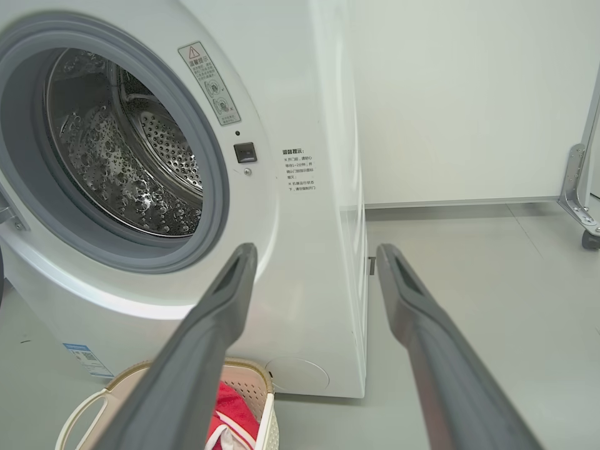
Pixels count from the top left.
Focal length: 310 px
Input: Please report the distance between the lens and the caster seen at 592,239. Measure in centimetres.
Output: 73.2 centimetres
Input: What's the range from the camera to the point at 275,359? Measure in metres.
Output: 0.478 metres
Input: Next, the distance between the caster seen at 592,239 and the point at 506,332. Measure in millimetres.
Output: 388 millimetres
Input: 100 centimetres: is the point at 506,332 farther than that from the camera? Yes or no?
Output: No
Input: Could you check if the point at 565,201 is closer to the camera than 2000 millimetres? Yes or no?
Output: Yes
